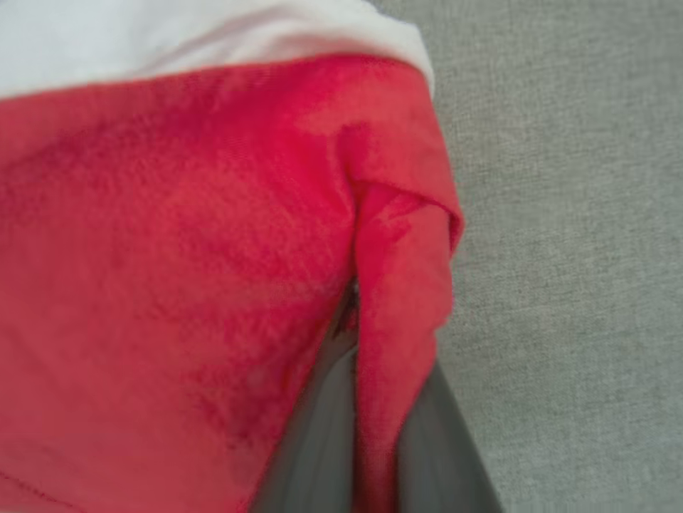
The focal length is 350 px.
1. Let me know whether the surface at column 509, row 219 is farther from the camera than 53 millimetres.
yes
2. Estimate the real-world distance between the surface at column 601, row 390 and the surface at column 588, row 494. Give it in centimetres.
Around 4.3 centimetres, point to point.
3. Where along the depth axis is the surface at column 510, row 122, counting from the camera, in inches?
4.0 inches, roughly.
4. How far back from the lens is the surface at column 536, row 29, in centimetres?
9.7 centimetres from the camera.
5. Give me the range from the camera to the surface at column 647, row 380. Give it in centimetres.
About 11.2 centimetres from the camera.
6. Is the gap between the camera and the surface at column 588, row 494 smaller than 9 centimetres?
no
